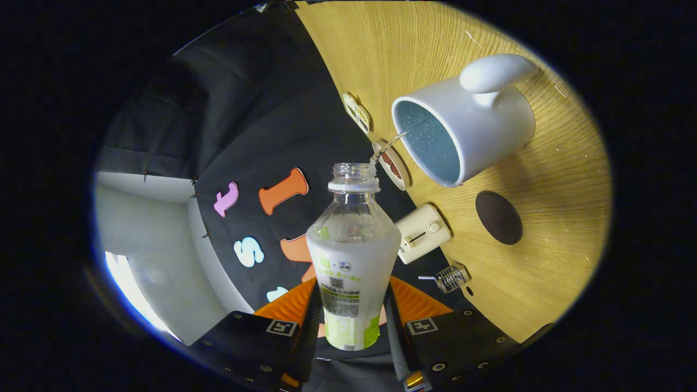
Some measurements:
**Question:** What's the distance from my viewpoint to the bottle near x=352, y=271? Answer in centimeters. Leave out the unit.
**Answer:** 9.0

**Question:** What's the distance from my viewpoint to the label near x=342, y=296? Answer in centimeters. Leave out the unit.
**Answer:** 9.8

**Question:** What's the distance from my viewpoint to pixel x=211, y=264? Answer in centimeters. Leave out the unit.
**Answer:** 135.9

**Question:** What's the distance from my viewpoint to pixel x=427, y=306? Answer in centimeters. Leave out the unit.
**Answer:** 8.6

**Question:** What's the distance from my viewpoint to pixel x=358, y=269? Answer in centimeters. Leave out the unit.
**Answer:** 8.9

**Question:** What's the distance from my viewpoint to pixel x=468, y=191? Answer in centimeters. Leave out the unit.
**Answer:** 26.2

